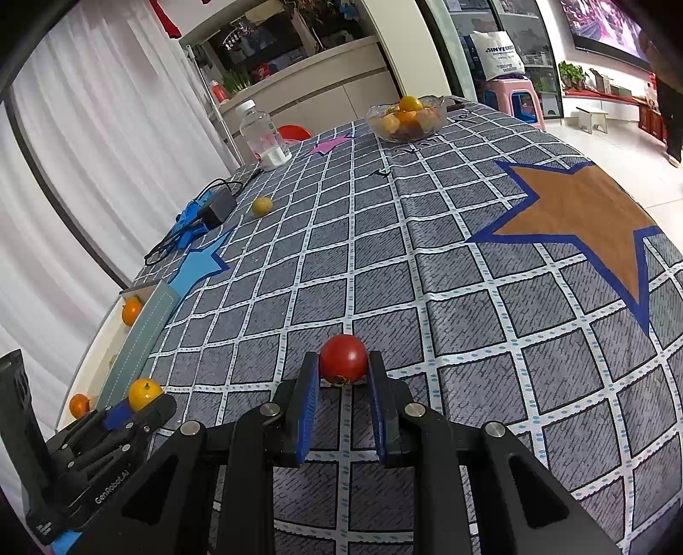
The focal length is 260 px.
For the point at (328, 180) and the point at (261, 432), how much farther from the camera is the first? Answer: 9.9 inches
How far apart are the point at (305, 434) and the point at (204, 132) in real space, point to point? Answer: 69.2 inches
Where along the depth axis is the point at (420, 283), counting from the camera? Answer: 5.9 inches
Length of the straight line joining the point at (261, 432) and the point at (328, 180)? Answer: 12.2 inches
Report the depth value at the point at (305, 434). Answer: 2.7 inches
